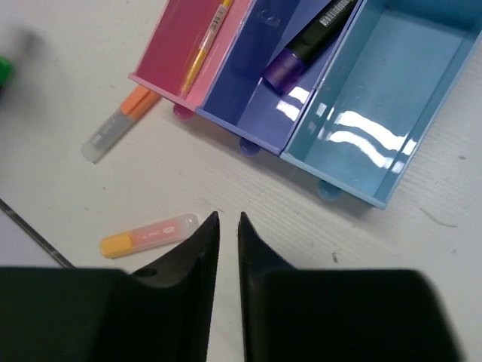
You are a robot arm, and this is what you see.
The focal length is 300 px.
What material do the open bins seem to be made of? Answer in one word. Plastic
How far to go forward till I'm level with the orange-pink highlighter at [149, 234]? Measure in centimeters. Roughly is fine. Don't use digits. seven centimetres
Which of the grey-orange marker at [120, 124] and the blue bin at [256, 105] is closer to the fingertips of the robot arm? the blue bin
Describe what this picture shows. A gripper is above a pale surface with three open bins side by side, some holding pen-like objects, and two more marker-like objects lying loose nearby.
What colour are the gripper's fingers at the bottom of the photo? Black
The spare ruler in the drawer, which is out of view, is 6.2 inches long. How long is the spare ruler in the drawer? The spare ruler is 6.2 inches long.
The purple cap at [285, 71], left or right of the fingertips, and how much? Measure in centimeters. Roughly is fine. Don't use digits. four centimetres to the right
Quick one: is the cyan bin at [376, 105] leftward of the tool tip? no
